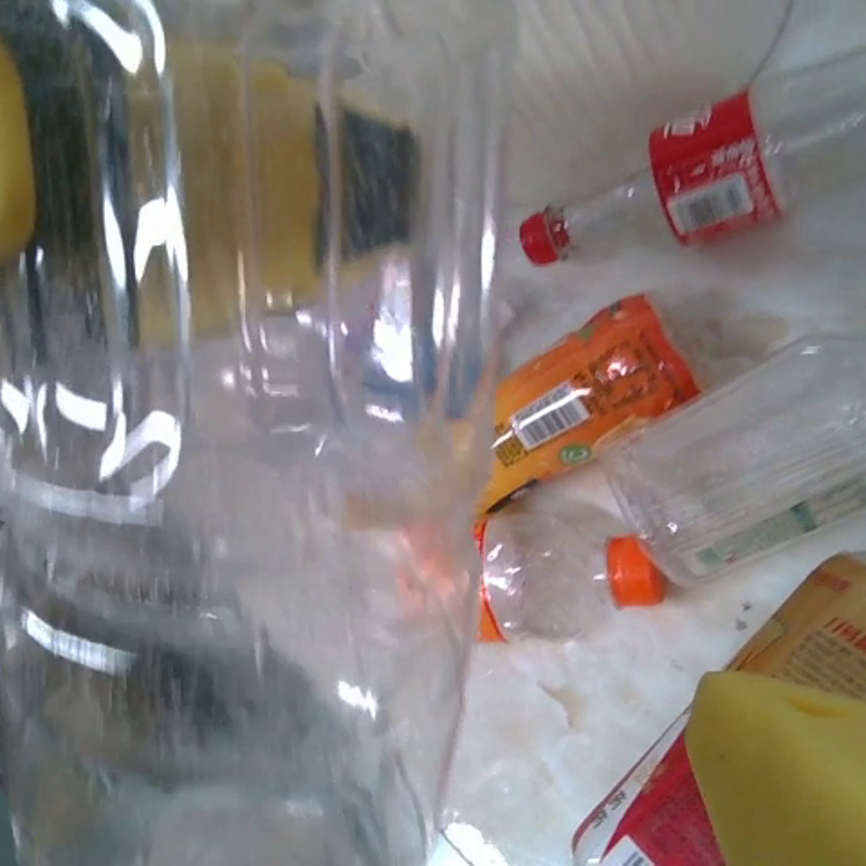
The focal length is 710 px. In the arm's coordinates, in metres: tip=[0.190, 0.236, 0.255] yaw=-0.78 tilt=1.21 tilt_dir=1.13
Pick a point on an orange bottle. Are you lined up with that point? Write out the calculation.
Orange bottle: at (590, 388)
Where the gripper would land if lowered straight down: (804, 855)
Gap right in the image ≈ -0.010 m
Gap up in the image ≈ 0.178 m
Image right, in the arm's axes = (cos(yaw), sin(yaw)) = (cos(-0.78), sin(-0.78)) = (0.711, -0.703)
Image up, in the arm's axes = (-sin(yaw), cos(yaw)) = (0.703, 0.711)
Move = gap right × image right + gap up × image up = -0.010 × (0.711, -0.703) + 0.178 × (0.703, 0.711) = (0.118, 0.134) m
Target = tip + move = (0.190, 0.236) + (0.118, 0.134) = (0.308, 0.370) m
Length of the move = √(0.118² + 0.134²) = 0.179 m
Lined up (within 0.02 m)? 0.179 ≥ 0.02, so no
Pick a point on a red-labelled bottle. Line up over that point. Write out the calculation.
Red-labelled bottle: at (708, 172)
Where the gripper would land if lowered straight down: (804, 855)
Gap right in the image ≈ 0.069 m (as if seen from straight overhead; perspective puts the point's pixel left of the landing spot)
Gap up in the image ≈ 0.265 m
Image right, in the arm's axes = (cos(yaw), sin(yaw)) = (cos(-0.78), sin(-0.78)) = (0.711, -0.703)
Image up, in the arm's axes = (-sin(yaw), cos(yaw)) = (0.703, 0.711)
Move = gap right × image right + gap up × image up = 0.069 × (0.711, -0.703) + 0.265 × (0.703, 0.711) = (0.235, 0.140) m
Target = tip + move = (0.190, 0.236) + (0.235, 0.140) = (0.425, 0.376) m
Length of the move = √(0.235² + 0.140²) = 0.274 m
Lined up before moving (within 0.02 m)? 0.274 ≥ 0.02, so no
